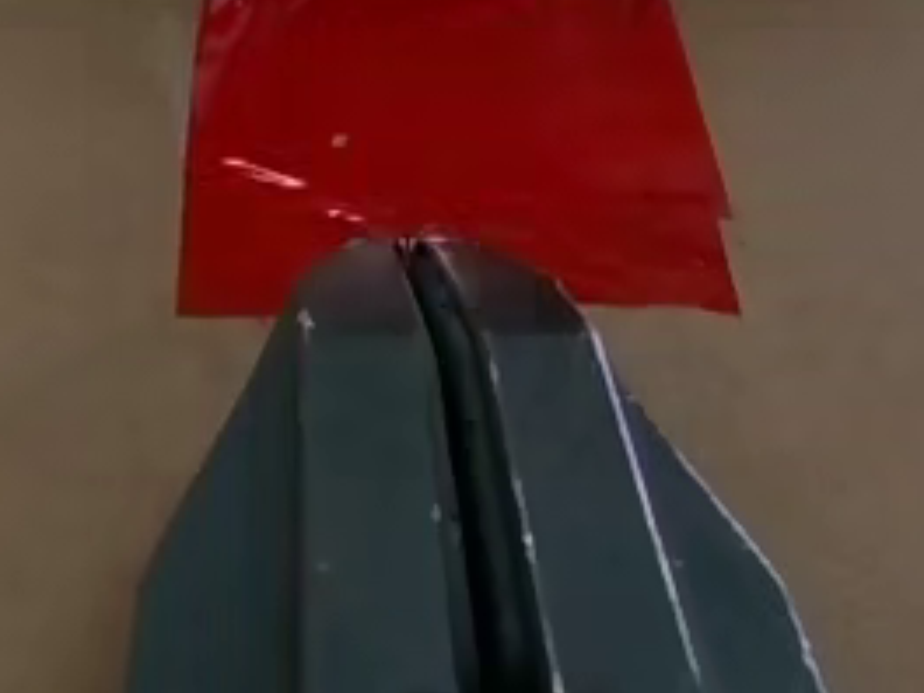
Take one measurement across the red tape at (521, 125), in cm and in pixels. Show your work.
Physical span ≈ 4.6 cm
Endpoints: (189, 128), (703, 124)
Span in the image = √((703 - 189)² + (128 - 124)²) = 514 px
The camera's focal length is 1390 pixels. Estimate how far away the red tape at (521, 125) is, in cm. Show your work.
Depth = focal length × physical span / span in the image = 1390 × 4.6 / 514 = 12.4 cm
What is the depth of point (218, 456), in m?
0.071
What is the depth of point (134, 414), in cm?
9.9
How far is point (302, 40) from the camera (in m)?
0.128
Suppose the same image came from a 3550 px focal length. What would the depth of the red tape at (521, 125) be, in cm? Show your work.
Depth = focal length × physical span / span in the image = 3550 × 4.6 / 514 = 31.8 cm
